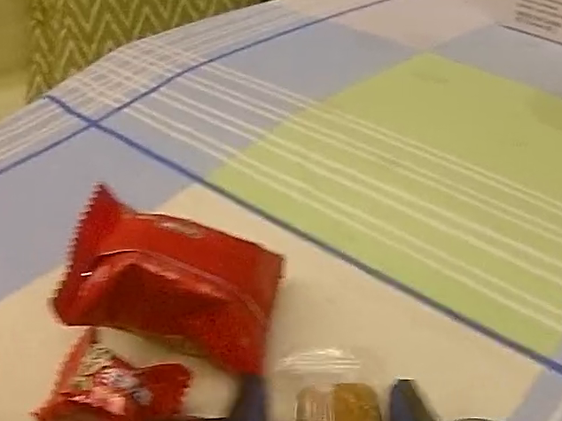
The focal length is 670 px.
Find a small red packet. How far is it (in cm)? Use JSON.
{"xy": [188, 285], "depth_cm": 17.1}
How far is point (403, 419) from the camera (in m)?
0.116
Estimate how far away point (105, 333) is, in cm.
17.9
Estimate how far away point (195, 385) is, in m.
0.176
